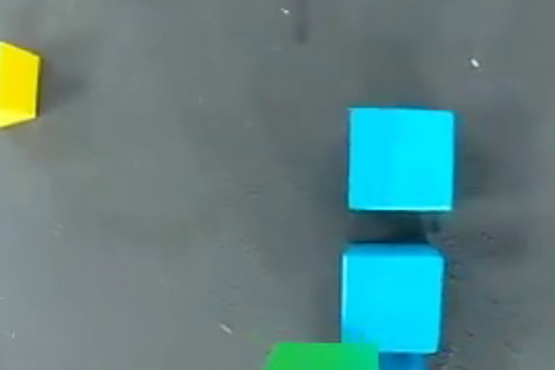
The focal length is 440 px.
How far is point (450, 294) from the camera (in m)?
0.156
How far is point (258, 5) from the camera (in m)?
0.151
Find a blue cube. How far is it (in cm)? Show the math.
Position in the image: (400, 148)
Edges: (350, 160), (454, 160)
Size in the image = 454 - 350 = 104 px
Actual size ~ 3.0 cm
Depth = focal length * actual size / size in the image = 440 * 3.0 / 104 = 12.7 cm
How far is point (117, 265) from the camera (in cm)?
16.7
